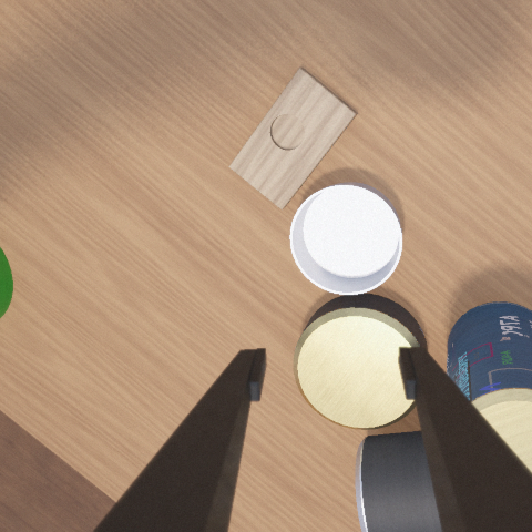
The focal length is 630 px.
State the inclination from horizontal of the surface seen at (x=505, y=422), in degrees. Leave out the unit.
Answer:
0
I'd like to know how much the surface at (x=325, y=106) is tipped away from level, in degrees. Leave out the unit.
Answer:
0
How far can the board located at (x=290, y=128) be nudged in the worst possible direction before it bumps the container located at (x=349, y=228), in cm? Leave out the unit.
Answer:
1.0
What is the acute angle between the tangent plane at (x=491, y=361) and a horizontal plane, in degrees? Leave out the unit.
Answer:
90
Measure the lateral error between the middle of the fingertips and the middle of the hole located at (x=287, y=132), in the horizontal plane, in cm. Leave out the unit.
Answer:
7.6
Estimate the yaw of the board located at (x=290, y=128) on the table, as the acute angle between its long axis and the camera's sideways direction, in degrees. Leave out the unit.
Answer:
54
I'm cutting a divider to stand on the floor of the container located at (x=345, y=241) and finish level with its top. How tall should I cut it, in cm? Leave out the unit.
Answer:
2.2
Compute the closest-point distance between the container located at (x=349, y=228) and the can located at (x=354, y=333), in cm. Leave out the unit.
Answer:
0.7
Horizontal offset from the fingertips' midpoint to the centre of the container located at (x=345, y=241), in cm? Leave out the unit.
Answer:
4.0
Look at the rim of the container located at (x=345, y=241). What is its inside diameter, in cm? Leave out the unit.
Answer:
6.5
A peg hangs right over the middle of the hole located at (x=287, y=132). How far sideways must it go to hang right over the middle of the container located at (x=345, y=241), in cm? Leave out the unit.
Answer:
7.3
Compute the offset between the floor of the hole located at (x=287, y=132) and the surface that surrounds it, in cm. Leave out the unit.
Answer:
0.4
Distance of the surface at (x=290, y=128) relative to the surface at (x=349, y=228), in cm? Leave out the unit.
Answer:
7.2
